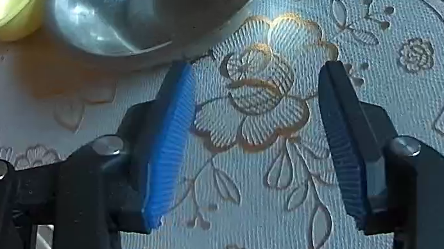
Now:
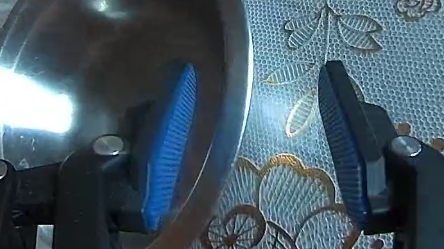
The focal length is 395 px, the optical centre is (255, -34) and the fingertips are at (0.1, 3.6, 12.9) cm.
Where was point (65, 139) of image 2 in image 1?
[123, 1]
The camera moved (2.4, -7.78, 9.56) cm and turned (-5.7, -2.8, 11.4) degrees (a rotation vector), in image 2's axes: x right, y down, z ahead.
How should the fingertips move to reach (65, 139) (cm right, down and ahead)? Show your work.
In image 1: (123, 1)
Lens distortion: too large to triangulate
Depth ≈ 18.4 cm
Right of the camera ≈ -10.5 cm
Down from the camera ≈ 9.5 cm
Offset = (right, down, depth) − fingertips = (-10.5, 9.5, 18.4) − (0.1, 3.6, 12.9) = (-10.6, 5.9, 5.5) cm
Is that point where the fingertips would close? no
